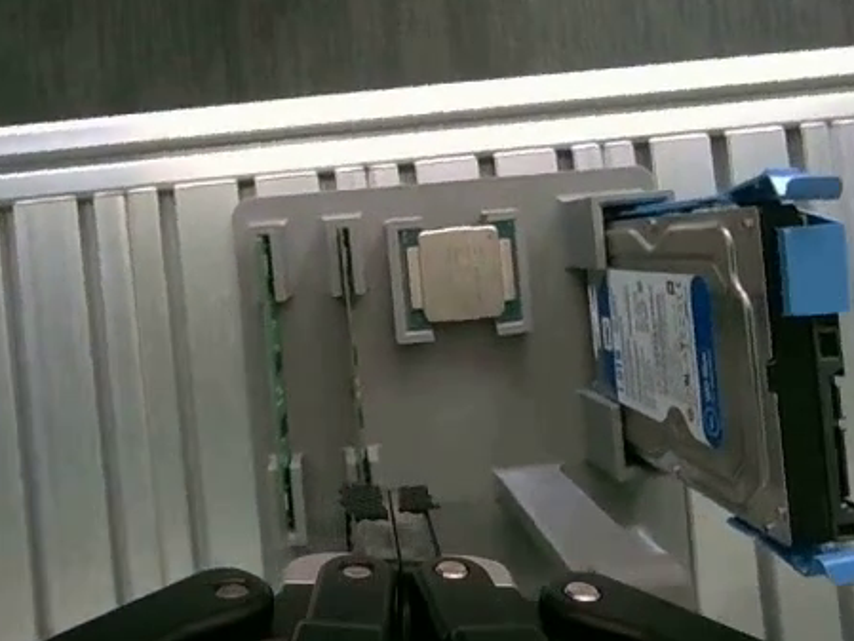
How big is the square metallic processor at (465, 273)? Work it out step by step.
Physical size ≈ 4.7 cm
Edges: (411, 277), (510, 270)
Size in pixels = √((510 − 411)² + (277 − 270)²) = 99 px
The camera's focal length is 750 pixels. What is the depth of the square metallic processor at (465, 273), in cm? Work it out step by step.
Distance from the camera = focal length × physical size ÷ size in pixels = 750 × 4.7 ÷ 99 = 35.6 cm
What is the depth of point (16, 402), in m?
0.36
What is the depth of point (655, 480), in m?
0.36
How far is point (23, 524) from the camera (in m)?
0.36
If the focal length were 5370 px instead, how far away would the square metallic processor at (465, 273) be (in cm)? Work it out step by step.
Distance from the camera = focal length × physical size ÷ size in pixels = 5370 × 4.7 ÷ 99 = 254.9 cm
